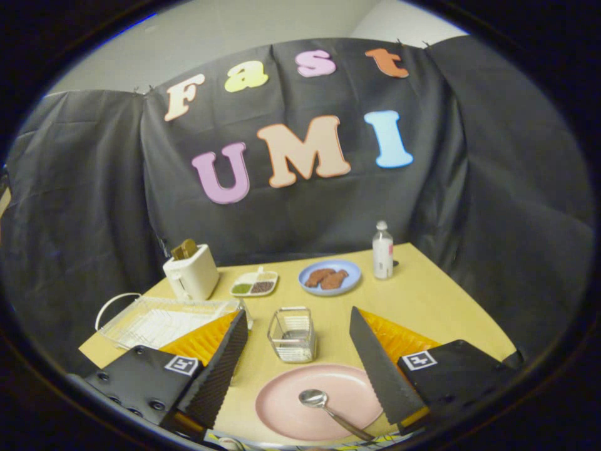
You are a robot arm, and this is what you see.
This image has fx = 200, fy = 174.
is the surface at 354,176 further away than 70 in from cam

no

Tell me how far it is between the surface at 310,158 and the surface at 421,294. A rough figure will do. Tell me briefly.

roughly 28 in

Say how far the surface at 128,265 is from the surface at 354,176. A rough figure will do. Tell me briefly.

Approximately 53 in.

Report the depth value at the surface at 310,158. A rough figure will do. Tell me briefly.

33 in, roughly.

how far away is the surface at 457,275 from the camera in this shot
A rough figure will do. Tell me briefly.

Maybe 33 in.

